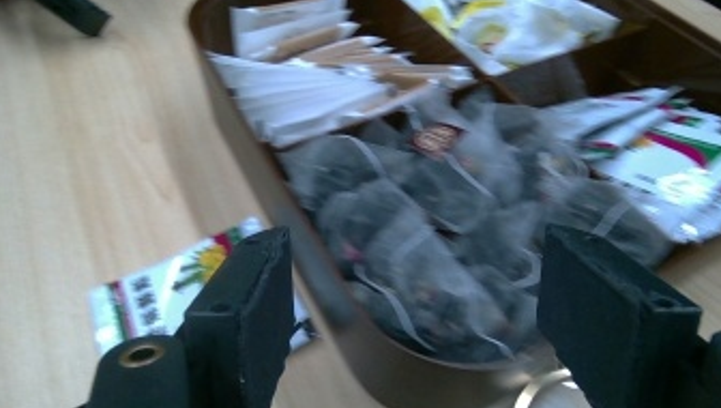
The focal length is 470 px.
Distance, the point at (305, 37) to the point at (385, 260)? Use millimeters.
Around 163 millimeters.
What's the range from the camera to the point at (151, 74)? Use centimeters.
31.6 centimeters.
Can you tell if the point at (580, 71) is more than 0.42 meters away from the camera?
no
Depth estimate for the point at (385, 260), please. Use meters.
Around 0.171 meters.
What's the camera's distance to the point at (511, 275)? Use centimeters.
Roughly 17.0 centimeters.
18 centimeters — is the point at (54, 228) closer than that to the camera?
no
